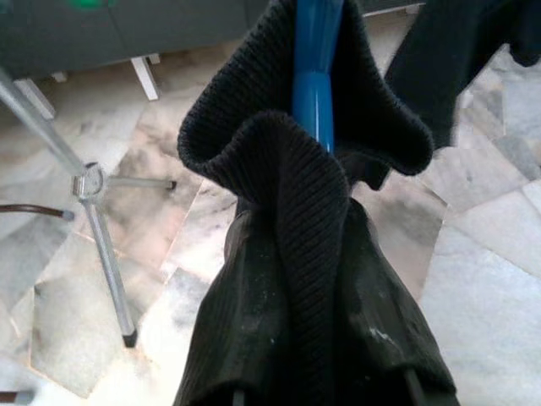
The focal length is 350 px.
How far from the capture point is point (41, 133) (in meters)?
0.543

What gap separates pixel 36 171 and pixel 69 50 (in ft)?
1.291

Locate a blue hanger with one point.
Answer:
(314, 59)

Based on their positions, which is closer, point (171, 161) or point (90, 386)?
point (90, 386)

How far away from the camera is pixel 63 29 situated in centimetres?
93.2

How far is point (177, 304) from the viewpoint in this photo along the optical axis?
79.2 centimetres

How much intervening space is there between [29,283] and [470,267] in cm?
108.4

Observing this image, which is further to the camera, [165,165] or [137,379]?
[165,165]

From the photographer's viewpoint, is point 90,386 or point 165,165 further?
point 165,165

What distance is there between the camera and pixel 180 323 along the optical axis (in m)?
0.766

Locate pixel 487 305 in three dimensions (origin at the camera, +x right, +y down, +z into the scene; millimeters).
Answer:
(460, 219, 741)

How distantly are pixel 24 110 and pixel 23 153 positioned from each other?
785 millimetres

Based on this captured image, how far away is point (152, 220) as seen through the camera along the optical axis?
93.7 cm

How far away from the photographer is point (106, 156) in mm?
1096

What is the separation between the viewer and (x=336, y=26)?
0.069 m

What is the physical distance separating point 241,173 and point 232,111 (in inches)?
0.59

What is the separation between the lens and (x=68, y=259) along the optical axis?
88.5cm

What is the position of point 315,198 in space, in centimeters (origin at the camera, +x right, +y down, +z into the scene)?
(0.7, -0.1, 5.9)
